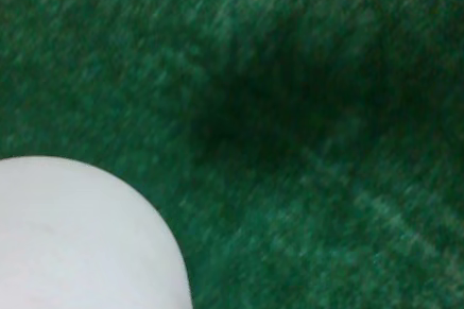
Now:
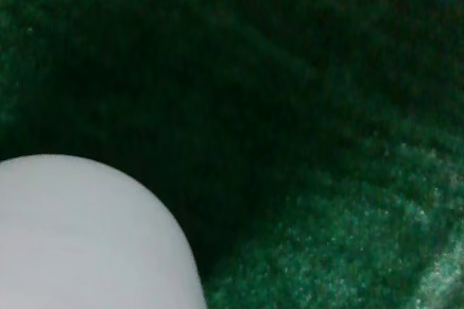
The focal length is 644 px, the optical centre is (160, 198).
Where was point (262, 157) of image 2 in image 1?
[407, 291]
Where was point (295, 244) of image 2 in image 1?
out of view
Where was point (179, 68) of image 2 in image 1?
[373, 240]
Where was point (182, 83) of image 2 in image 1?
[373, 247]
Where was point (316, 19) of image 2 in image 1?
[439, 228]
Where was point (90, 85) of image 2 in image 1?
[330, 241]
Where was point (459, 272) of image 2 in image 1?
out of view
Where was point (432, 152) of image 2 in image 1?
out of view
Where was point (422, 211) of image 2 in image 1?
out of view
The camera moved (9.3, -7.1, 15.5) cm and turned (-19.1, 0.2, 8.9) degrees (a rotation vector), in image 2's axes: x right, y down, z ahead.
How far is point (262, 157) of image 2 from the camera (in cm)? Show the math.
In image 1: (407, 291)
Lens distortion: small
Without the rotation = (407, 291) rotated by (19.1, -0.2, -8.9) degrees = (403, 35)
Shift in x = 403 − 262 = 141 px
Pixels from centre = 403 − 160 = 243 px
Depth = (focal length × move right − pixels from centre × move ahead) ÷ shift = (644 × 9.3 − 243 × 15.5) ÷ 141 = (5989.2 − 3766.5) ÷ 141 = 2222.7 ÷ 141 = 15.8 cm
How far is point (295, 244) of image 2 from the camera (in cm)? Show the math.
In image 1: out of view, so can't triangulate
Estimated depth ≈ 17.3 cm
